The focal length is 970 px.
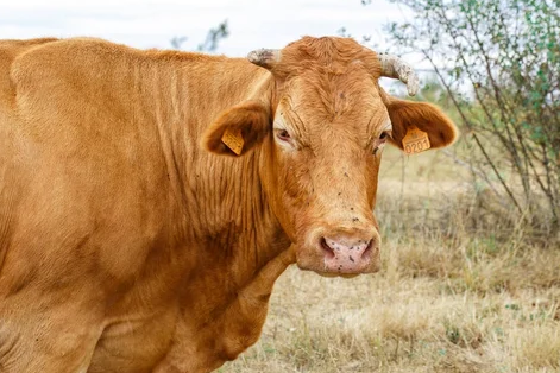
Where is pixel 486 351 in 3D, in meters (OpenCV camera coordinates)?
(1.57, 1.25, 7.27)

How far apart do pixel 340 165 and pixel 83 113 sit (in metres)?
1.26

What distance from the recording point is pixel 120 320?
4.65 meters

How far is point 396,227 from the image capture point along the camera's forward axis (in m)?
11.0

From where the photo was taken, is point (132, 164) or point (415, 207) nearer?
point (132, 164)

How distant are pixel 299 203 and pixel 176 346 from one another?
3.54 ft

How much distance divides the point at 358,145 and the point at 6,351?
184 cm

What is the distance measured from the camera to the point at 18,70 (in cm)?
467

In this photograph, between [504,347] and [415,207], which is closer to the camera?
[504,347]

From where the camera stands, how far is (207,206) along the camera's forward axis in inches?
196

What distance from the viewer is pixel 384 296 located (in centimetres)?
863

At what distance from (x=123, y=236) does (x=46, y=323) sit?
515 millimetres

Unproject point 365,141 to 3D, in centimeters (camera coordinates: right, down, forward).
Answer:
(40, -21, 451)

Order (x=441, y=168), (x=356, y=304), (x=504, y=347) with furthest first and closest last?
(x=441, y=168) → (x=356, y=304) → (x=504, y=347)

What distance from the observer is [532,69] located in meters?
10.2

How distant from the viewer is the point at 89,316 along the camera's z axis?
4.45 meters

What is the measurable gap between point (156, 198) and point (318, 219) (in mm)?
867

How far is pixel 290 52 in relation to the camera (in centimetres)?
478

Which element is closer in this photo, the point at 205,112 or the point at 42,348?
the point at 42,348

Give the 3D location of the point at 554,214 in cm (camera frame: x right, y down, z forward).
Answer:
(294, 30, 1026)

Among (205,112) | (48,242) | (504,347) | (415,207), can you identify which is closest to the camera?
(48,242)

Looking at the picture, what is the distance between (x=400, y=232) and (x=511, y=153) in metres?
1.50

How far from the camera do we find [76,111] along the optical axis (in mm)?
4644
